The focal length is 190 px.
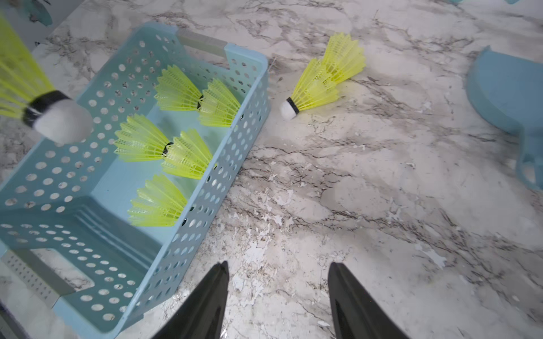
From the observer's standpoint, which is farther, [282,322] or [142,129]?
[142,129]

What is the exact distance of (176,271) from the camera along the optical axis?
0.205m

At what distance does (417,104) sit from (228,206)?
297 mm

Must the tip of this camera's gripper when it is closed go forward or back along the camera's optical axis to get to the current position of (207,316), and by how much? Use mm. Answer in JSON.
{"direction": "back", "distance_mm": 19}

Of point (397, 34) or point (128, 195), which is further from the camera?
point (397, 34)

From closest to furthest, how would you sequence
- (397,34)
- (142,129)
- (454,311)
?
(454,311) → (142,129) → (397,34)

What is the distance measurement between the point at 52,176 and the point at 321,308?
13.88 inches

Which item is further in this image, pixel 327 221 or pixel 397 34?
pixel 397 34

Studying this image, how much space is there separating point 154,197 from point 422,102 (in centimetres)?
37.2

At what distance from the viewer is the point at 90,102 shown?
0.794ft

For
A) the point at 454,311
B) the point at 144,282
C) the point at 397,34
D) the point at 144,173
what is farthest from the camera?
the point at 397,34

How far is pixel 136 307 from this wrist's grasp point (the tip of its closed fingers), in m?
0.144

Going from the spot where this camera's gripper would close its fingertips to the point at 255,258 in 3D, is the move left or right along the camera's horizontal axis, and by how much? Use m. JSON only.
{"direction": "left", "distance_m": 0.021}

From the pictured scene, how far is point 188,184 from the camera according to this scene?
0.873 ft

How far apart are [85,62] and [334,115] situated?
49.2 cm

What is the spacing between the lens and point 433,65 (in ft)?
0.946

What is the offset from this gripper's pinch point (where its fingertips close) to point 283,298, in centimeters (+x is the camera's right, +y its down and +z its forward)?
(1.1, 8.7, 12.0)

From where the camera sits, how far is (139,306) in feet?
0.534

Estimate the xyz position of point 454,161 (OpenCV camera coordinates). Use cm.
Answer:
(23.0, -0.8, 24.1)

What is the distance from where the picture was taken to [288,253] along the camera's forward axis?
0.753ft

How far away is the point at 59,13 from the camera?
0.468 m

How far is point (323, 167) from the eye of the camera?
258 millimetres

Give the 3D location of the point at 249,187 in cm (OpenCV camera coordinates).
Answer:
(-3.2, 2.4, 26.1)

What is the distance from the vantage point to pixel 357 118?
0.275m

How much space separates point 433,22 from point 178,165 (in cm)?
44.8

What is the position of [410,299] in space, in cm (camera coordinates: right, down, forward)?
(14.6, 13.0, 20.2)

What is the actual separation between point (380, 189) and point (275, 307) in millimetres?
182
